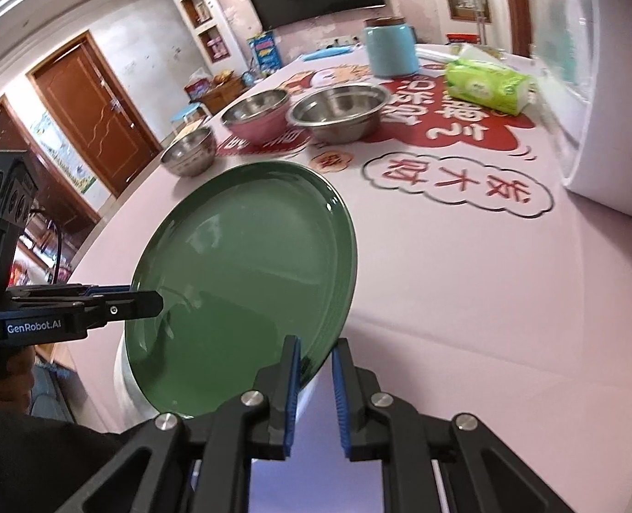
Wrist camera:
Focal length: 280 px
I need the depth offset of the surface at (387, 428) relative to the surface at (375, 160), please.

-0.259 metres

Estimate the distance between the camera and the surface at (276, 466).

0.155 metres

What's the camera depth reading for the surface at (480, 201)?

0.243 metres

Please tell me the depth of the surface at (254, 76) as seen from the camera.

2.179 metres

